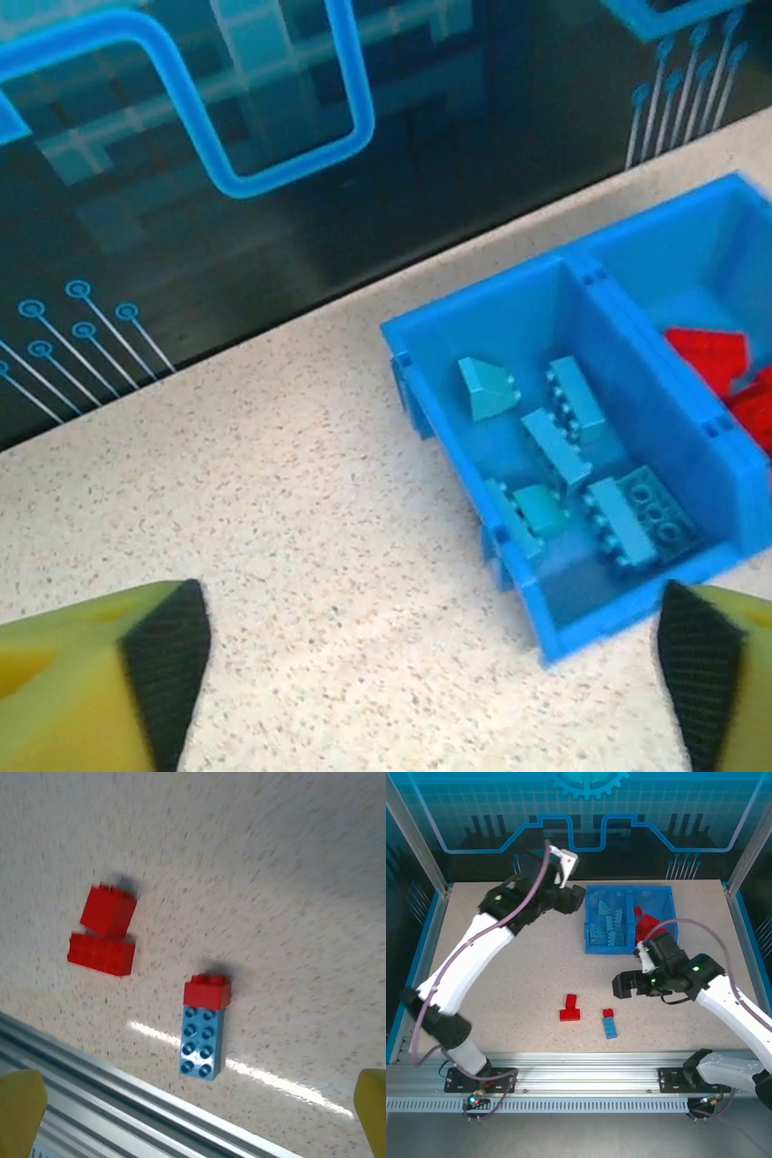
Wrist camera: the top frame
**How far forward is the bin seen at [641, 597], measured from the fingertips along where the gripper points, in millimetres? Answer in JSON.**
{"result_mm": 216}

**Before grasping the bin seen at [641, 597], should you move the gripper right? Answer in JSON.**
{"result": true}

